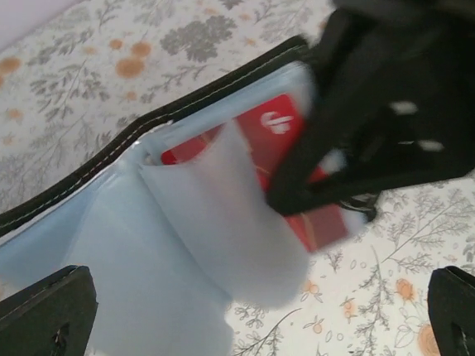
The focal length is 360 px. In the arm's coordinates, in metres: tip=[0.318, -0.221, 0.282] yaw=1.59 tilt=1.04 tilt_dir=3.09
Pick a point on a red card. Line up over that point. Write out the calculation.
Red card: at (272, 123)
Going straight down, the gripper lands: below the image
Error right in the image ≈ 0.005 m
Error up in the image ≈ 0.061 m
Image right, in the arm's axes = (cos(yaw), sin(yaw)) = (cos(1.59), sin(1.59)) = (-0.019, 1.000)
Image up, in the arm's axes = (-sin(yaw), cos(yaw)) = (-1.000, -0.019)
Move = error right · image right + error up · image up = 0.005 · (-0.019, 1.000) + 0.061 · (-1.000, -0.019) = (-0.061, 0.004) m
Goal = tip + move = (0.318, -0.221) + (-0.061, 0.004) = (0.257, -0.217) m
Distance to move = √((-0.061)² + 0.004²) = 0.061 m
Lined up before moving (within 0.02 m)? 0.061 ≥ 0.02, so no
